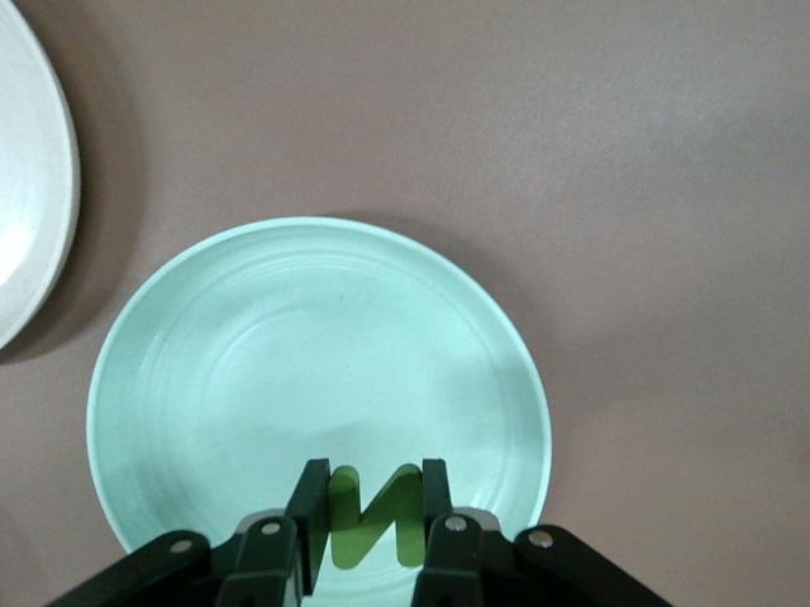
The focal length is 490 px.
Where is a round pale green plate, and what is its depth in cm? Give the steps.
Position in the image: (294, 340)
Edges: (92, 388), (537, 371)
Size in pixels = √((537 - 92)² + (388 - 371)²) = 445 px
Real size ≈ 18.7 cm
Distance = focal length · real size / size in pixels = 490 · 18.7 / 445 = 20.6 cm
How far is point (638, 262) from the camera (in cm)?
21.7
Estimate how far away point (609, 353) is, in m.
0.224
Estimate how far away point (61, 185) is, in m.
0.203
